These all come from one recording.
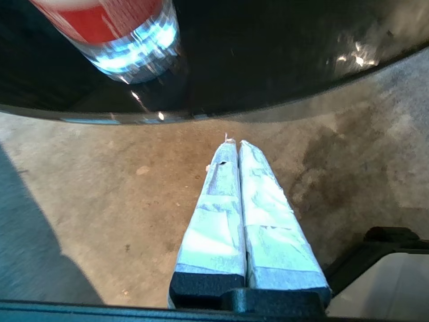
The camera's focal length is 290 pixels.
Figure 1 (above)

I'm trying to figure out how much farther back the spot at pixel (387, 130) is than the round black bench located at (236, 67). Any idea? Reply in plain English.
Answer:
The distance from the camera to the spot at pixel (387, 130) exceeds that to the round black bench located at (236, 67) by 44.2 cm.
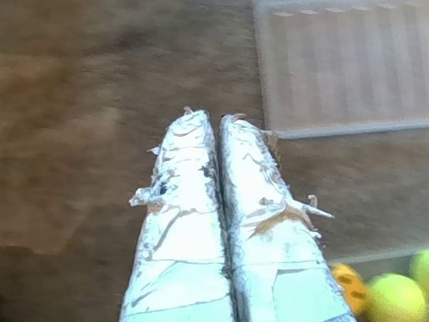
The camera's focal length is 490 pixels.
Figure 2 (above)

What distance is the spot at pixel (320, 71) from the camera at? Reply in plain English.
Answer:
Seen from the camera, the spot at pixel (320, 71) lies at a depth of 61.7 cm.
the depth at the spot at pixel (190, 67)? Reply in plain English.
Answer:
The camera depth at the spot at pixel (190, 67) is 60.5 cm.
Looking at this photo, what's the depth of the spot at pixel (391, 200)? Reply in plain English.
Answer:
The distance between the lens and the spot at pixel (391, 200) is 61.4 cm.
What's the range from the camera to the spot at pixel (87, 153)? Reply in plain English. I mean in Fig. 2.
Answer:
The spot at pixel (87, 153) appears at a camera distance of 58.7 cm.
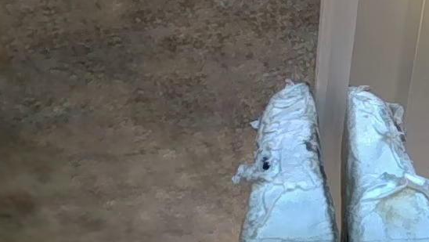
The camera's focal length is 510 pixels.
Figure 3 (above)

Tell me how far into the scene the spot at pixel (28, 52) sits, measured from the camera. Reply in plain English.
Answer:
From the lens, the spot at pixel (28, 52) is about 35.0 cm away.
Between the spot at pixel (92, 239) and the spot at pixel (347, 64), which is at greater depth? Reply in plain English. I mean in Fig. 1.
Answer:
Between the spot at pixel (92, 239) and the spot at pixel (347, 64), the greater distance from the camera belongs to the spot at pixel (92, 239).
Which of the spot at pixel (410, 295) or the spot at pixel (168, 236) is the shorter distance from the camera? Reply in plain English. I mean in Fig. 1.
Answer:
Of the two, the spot at pixel (410, 295) and the spot at pixel (168, 236), the one nearest the camera is the spot at pixel (410, 295).
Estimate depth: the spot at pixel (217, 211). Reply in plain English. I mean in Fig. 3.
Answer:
Along the camera's viewing axis, the spot at pixel (217, 211) is 43.0 cm out.
